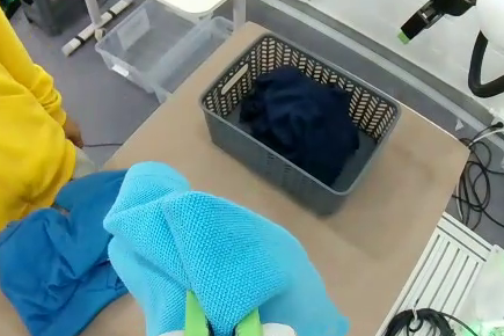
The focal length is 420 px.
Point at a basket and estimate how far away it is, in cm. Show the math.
Pixel: (373, 110)
Edges: (227, 69), (368, 166)
Apparent span = √((368 − 227)² + (166 − 69)²) = 171 px
Physical span ≈ 32.9 cm
Depth = focal length × physical span / apparent span = 420 × 32.9 / 171 = 80.8 cm
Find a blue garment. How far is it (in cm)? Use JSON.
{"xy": [298, 116], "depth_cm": 68.7}
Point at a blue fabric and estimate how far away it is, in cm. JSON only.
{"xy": [56, 275], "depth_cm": 66.8}
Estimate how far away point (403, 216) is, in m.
0.747
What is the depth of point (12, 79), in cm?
68.1
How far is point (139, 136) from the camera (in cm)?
83.2
